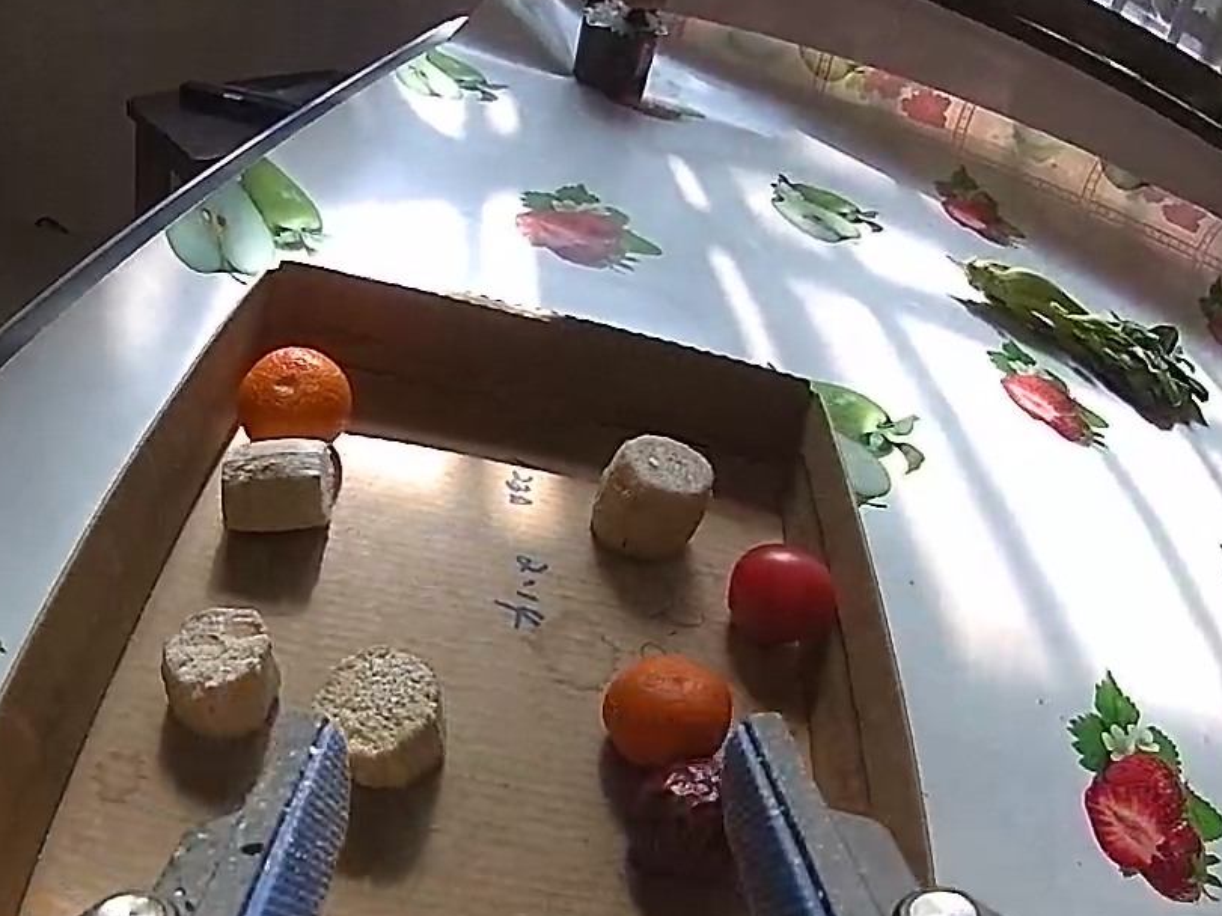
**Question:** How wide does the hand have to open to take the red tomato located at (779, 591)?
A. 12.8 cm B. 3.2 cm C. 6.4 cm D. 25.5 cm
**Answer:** B. 3.2 cm

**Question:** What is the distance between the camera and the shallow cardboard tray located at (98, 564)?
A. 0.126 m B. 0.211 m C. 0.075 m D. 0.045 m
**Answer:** B. 0.211 m

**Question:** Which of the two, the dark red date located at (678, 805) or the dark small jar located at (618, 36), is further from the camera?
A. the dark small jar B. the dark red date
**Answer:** A. the dark small jar

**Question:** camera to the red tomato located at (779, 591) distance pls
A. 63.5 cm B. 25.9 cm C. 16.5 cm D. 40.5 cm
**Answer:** B. 25.9 cm

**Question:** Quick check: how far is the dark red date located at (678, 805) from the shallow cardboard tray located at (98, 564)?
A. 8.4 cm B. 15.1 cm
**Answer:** B. 15.1 cm

